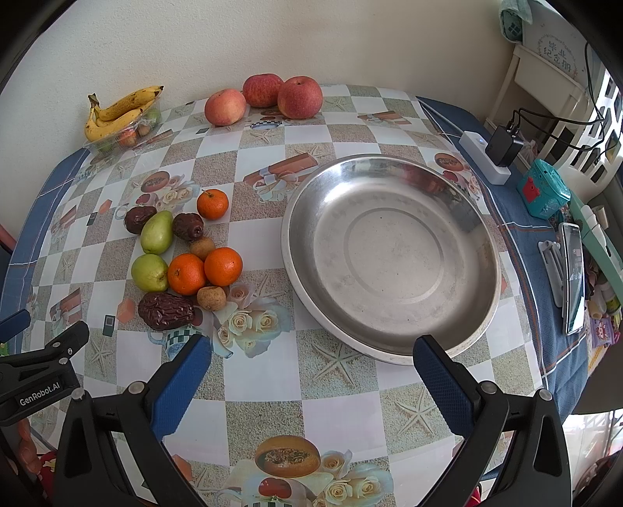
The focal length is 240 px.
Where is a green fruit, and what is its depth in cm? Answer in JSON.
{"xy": [156, 234], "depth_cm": 20.8}
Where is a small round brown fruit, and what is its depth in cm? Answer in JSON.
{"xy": [210, 298], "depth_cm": 19.2}
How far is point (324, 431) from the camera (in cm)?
16.1
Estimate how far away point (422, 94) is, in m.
0.42
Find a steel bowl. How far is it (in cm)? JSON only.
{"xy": [390, 256], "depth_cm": 23.5}
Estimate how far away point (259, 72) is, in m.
0.37
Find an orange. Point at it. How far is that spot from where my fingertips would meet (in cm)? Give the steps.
Where the fingertips would meet: pixel (312, 334), depth ≈ 12.9 cm
Orange: pixel (224, 263), depth ≈ 19.7 cm
Ahead = object depth - fingertip depth = 19.7 - 12.9 = 6.8 cm
Right of the fingertips ≈ -7.5 cm
Down from the fingertips ≈ -4.1 cm
Straight-line distance = √(ahead² + right² + down²) = √(6.8² + (-7.5)² + (-4.1)²) = 10.9 cm
